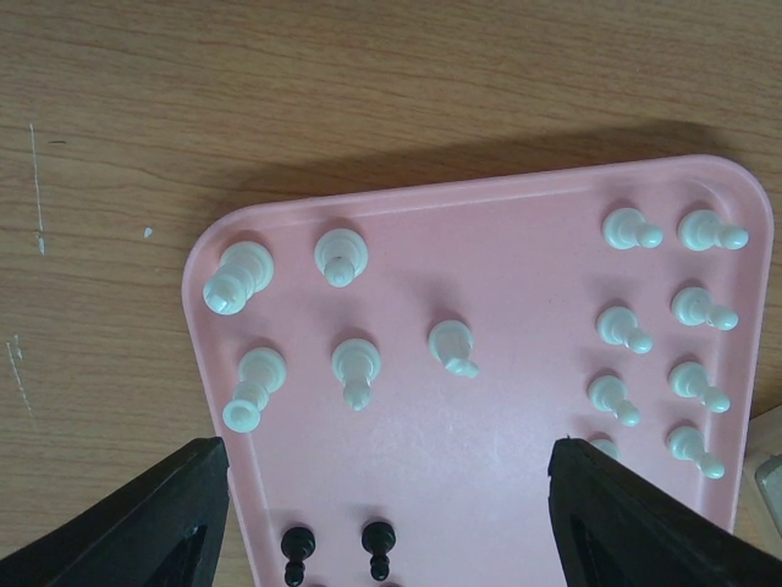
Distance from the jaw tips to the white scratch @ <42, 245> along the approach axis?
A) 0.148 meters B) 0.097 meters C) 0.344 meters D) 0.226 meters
B
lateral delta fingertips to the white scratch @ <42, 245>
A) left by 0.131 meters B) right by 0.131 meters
A
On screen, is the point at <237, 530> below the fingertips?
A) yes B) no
A
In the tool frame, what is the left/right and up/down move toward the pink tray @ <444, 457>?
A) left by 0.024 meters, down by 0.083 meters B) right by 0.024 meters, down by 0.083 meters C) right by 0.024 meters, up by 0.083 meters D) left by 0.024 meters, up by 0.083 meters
B
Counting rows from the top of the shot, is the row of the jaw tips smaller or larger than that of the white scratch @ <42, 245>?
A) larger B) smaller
A
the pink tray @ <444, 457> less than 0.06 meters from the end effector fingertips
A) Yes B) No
B
